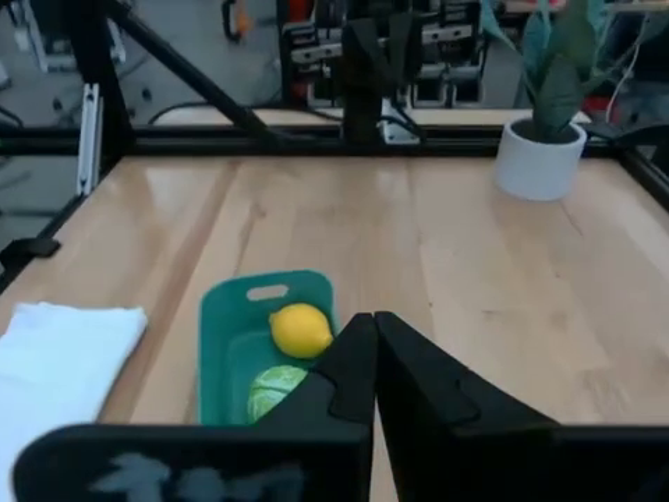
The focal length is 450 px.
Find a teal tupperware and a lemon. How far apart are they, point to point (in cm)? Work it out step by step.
Teal tupperware: at (237, 347), depth ≈ 37.8 cm
Lemon: at (300, 325), depth ≈ 35.0 cm
Offset across the image ≈ 5.9 cm
Depth offset = 37.8 - 35.0 = 2.8 cm
Total distance = sqrt(offset across the image^2 + depth offset^2) = sqrt(5.9^2 + 2.8^2) = 6.5 cm
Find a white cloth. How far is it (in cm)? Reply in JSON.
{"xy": [34, 389], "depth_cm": 34.4}
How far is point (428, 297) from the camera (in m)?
0.426
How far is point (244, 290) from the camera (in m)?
0.368
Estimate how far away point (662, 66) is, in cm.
234.7
